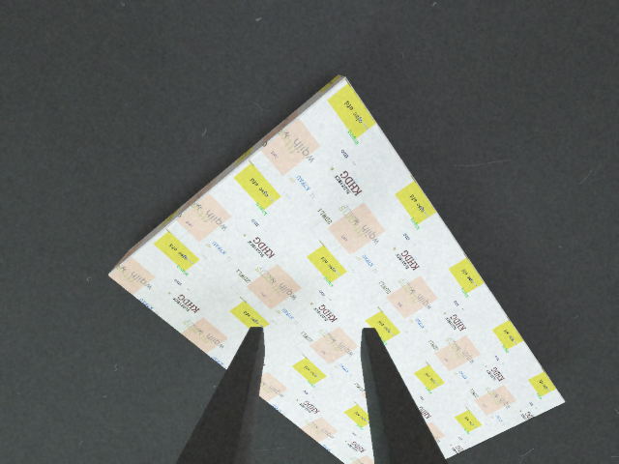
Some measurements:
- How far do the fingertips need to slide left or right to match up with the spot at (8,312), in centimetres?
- left 19.3 centimetres
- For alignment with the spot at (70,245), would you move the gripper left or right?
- left
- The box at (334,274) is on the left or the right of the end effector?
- right
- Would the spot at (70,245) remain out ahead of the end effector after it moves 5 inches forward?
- no
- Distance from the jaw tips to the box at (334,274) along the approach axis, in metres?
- 0.050 metres
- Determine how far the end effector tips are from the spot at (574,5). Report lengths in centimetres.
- 19.4 centimetres
